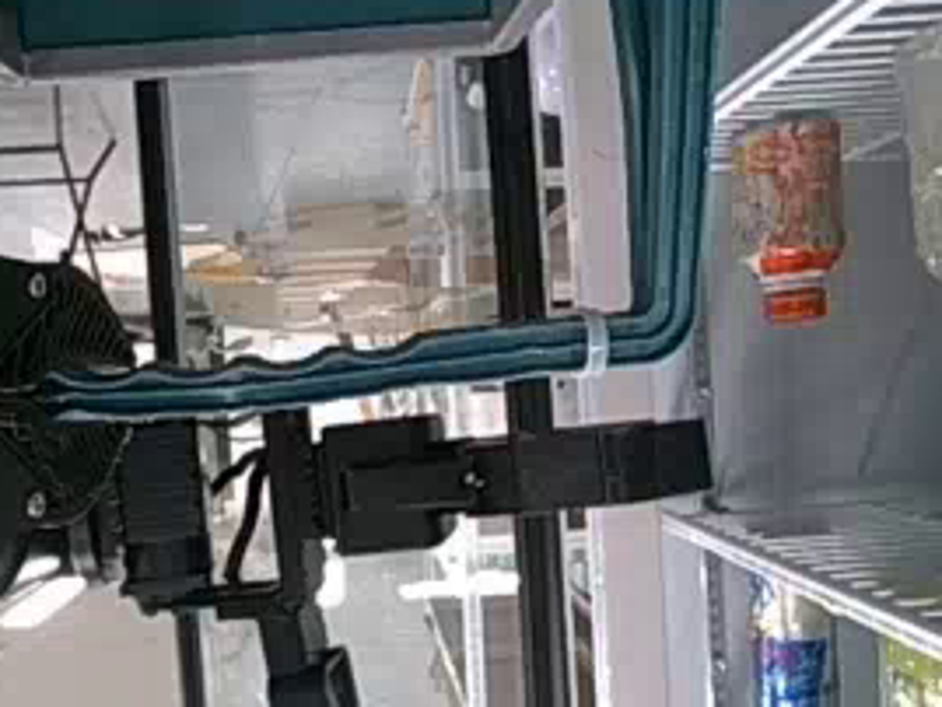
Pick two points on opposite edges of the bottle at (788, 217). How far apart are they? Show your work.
Physical span: about 13.0 cm
Edge pixels: (783, 118), (794, 324)
Span in pixels = sqrt((794 - 783)^2 + (324 - 118)^2) = 206 px
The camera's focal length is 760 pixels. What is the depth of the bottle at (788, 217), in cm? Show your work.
Distance from the camera = focal length * physical span / span in pixels = 760 * 13.0 / 206 = 48.0 cm
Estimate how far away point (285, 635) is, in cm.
33.1
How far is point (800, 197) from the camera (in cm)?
47.6
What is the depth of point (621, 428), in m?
0.276
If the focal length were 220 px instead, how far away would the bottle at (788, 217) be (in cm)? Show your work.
Distance from the camera = focal length * physical span / span in pixels = 220 * 13.0 / 206 = 13.9 cm
